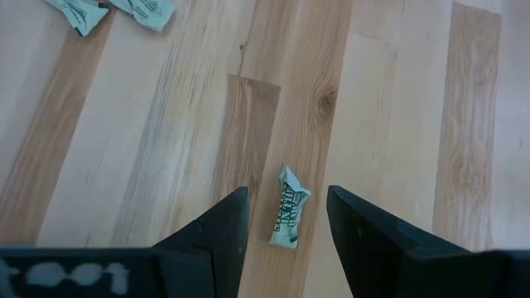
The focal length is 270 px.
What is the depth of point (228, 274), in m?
0.070
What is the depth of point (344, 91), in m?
0.206
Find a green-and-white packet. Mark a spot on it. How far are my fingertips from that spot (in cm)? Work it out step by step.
Where the fingertips would meet: pixel (291, 198), depth ~ 11.0 cm
Green-and-white packet: pixel (295, 194), depth ~ 17.1 cm
Ahead = object depth - fingertip depth = 17.1 - 11.0 = 6.1 cm
Right of the fingertips ~ 0.8 cm
Down from the fingertips ~ 0.8 cm
Straight-line distance = sqrt(ahead**2 + right**2 + down**2) = sqrt(6.1**2 + 0.8**2 + 0.8**2) = 6.2 cm
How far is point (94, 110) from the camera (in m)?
0.181
